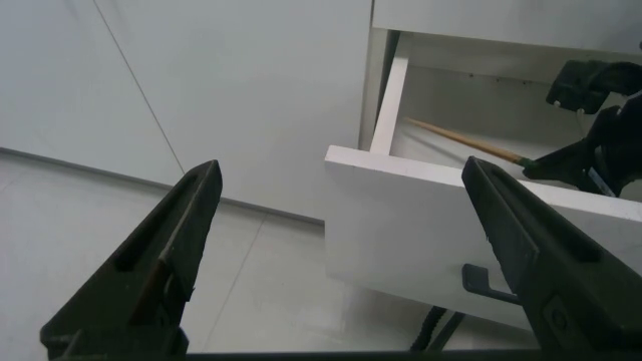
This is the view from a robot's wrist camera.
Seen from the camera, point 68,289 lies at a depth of 64.1 centimeters.
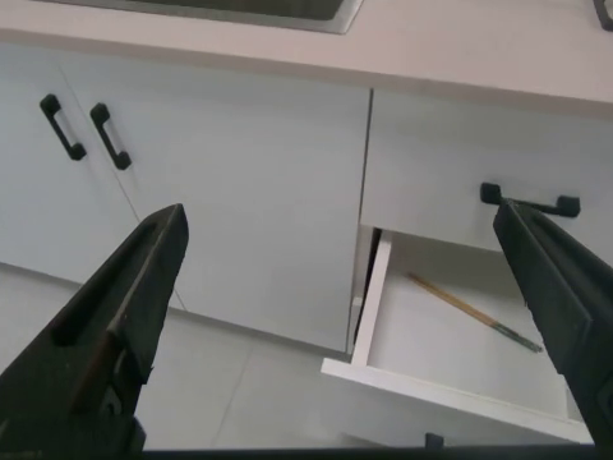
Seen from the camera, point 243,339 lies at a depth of 89.5 centimeters.
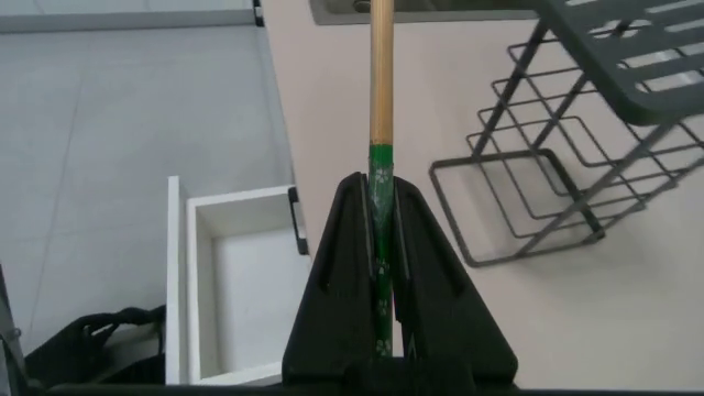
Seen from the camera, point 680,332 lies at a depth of 31.4 centimeters.
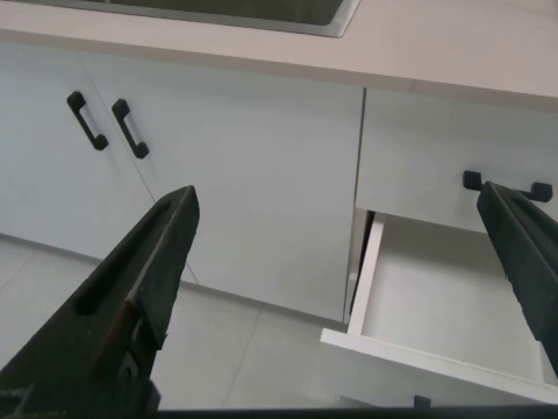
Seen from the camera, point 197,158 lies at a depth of 55.1 centimeters.
